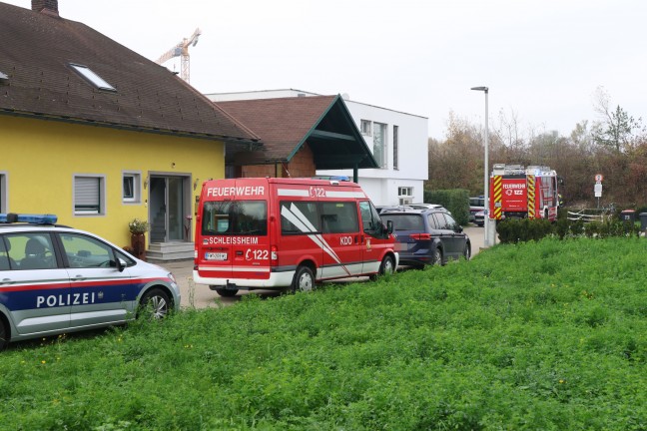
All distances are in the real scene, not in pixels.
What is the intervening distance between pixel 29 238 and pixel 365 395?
5868mm

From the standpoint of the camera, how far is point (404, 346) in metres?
8.30

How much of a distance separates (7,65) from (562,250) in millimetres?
14729

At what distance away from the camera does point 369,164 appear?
101 ft

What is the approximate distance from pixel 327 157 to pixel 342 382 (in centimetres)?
2441

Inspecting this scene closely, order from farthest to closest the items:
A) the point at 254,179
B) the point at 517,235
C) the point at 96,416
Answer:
the point at 517,235
the point at 254,179
the point at 96,416

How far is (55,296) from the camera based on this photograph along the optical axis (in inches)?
396

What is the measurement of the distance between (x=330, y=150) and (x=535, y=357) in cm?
2345

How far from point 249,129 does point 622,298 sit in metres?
17.0

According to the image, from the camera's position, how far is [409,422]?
559cm

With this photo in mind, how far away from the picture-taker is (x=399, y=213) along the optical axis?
65.4ft

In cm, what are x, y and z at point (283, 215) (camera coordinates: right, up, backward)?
(-76, 1, -1436)

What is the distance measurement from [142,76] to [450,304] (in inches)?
651

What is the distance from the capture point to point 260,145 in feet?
83.6

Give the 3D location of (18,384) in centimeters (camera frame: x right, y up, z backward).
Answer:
(-290, -161, -729)

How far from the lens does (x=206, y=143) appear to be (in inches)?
956

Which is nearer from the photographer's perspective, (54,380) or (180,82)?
(54,380)

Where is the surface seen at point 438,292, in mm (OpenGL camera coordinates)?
(1897, -1273, -12594)

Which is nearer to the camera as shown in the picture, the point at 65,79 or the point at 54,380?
the point at 54,380

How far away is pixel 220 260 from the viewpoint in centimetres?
1455

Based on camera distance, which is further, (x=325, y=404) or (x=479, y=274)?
(x=479, y=274)

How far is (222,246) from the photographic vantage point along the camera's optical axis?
47.6 ft

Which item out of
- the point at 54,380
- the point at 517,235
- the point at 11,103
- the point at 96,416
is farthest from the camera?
the point at 517,235
